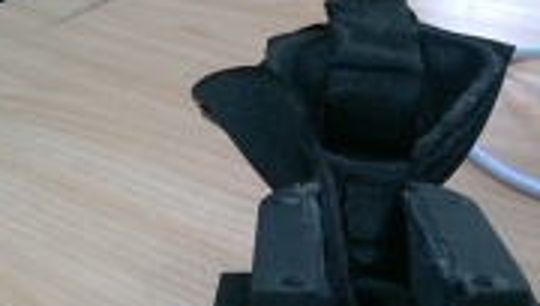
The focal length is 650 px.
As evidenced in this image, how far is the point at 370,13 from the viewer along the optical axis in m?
0.141

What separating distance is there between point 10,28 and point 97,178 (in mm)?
209

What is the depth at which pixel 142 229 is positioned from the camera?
0.825ft

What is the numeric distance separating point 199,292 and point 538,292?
0.365 ft

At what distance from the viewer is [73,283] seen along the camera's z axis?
23.2cm

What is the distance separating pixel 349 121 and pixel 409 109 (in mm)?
11

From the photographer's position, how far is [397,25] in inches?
5.38

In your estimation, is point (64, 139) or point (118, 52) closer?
point (64, 139)

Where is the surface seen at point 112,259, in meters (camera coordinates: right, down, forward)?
(-0.057, 0.039, 0.240)

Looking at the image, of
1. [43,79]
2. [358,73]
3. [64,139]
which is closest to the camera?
[358,73]

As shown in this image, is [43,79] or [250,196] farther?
[43,79]

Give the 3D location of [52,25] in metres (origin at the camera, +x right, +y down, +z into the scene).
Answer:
(-0.140, -0.082, 0.441)

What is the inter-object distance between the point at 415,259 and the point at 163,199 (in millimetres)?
183

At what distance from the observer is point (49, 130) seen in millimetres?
325

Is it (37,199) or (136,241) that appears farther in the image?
(37,199)

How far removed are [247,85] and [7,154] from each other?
21.3 cm

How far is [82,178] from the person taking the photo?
28.6 cm

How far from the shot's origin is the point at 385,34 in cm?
13.3

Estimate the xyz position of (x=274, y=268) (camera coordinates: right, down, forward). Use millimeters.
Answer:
(1, 14, 81)

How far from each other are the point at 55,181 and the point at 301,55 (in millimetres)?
182

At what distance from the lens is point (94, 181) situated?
0.926 feet

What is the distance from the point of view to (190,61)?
1.211 feet

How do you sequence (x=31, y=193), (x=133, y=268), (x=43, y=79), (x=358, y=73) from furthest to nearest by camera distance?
(x=43, y=79)
(x=31, y=193)
(x=133, y=268)
(x=358, y=73)
